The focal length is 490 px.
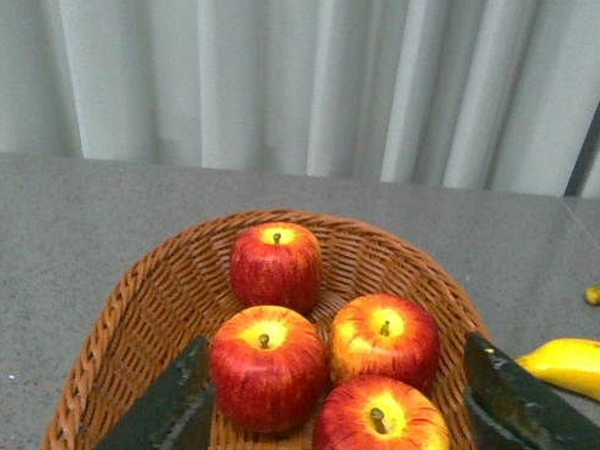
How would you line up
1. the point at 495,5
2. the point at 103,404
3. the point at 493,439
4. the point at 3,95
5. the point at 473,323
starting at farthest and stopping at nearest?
the point at 3,95, the point at 495,5, the point at 473,323, the point at 103,404, the point at 493,439

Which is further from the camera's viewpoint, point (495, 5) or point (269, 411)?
point (495, 5)

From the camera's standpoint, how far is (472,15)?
0.565m

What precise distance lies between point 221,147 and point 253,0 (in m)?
0.181

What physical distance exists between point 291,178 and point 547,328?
0.349 m

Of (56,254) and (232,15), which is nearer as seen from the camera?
(56,254)

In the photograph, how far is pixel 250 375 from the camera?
0.257 metres

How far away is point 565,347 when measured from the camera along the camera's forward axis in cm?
34.9

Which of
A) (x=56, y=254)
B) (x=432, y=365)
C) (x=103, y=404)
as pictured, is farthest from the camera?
(x=56, y=254)

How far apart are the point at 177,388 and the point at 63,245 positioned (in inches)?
17.68

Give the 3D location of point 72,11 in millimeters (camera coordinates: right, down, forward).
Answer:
(-265, -248, 557)

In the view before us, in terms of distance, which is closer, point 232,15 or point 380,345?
point 380,345

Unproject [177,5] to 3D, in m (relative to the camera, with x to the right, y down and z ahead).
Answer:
(-0.147, -0.263, 0.581)

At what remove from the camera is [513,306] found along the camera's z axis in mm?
436

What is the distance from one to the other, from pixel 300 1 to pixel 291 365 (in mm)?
458

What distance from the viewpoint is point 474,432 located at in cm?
8.9

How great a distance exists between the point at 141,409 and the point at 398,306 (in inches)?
9.72

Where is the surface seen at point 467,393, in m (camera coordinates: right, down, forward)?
(0.031, 0.032, 0.091)

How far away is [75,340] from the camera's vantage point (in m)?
0.361

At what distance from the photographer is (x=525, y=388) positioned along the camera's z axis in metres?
0.079

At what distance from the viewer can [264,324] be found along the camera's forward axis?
0.939 ft

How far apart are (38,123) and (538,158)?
0.673 meters

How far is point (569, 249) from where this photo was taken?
0.530m
